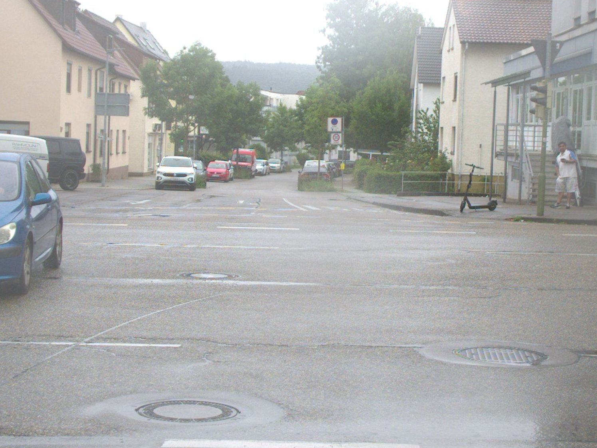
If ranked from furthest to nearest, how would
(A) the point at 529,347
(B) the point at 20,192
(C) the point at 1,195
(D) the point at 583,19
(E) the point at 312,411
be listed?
1. (D) the point at 583,19
2. (B) the point at 20,192
3. (C) the point at 1,195
4. (A) the point at 529,347
5. (E) the point at 312,411

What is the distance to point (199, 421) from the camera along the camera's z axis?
881 centimetres

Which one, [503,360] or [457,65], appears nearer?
[503,360]

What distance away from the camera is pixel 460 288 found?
16.4 meters

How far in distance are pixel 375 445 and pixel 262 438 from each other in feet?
2.28

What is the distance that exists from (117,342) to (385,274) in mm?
6038

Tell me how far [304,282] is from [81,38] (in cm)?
4804

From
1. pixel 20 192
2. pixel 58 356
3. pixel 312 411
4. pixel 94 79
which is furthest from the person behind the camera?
pixel 94 79

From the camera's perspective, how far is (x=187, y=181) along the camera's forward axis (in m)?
61.7

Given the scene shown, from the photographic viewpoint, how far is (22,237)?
47.9 ft

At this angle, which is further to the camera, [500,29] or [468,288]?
[500,29]

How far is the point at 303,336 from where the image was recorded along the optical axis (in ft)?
40.6

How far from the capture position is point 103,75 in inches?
2805

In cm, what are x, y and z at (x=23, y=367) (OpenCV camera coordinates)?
(-214, 111, 1061)

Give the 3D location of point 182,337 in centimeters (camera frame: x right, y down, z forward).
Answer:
(-103, 100, 1218)

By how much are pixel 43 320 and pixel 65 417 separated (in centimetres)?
427

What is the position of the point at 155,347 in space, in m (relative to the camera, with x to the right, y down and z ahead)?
(-1.23, 1.06, 11.76)

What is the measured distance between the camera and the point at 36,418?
8.93 metres

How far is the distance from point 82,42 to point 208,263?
4470 centimetres

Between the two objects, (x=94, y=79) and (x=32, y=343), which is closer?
(x=32, y=343)

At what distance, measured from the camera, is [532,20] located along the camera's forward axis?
71443 millimetres

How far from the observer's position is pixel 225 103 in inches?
2883

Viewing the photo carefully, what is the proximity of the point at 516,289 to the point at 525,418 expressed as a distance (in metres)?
7.20
